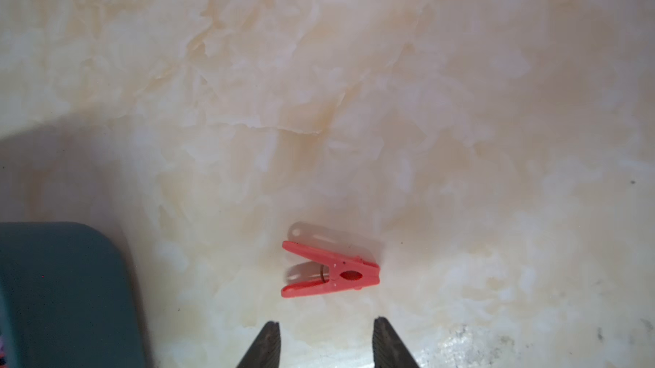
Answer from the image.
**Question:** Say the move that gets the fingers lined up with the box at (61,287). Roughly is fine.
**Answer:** 13 centimeters left and 0 centimeters up

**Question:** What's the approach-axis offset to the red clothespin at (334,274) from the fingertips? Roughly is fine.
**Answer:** 4 centimeters

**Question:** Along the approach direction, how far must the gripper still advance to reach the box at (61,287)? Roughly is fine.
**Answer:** 2 centimeters

